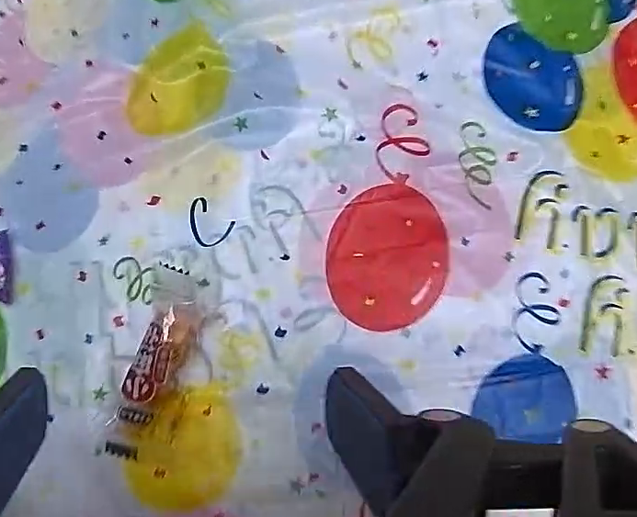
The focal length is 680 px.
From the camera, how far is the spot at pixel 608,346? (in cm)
22.5
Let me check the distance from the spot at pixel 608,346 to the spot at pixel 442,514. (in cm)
17.4
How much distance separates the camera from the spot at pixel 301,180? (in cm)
24.8
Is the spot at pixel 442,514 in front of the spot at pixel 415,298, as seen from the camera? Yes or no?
Yes.
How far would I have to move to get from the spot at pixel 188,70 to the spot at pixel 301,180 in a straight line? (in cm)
6.6
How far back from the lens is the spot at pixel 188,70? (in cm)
26.3
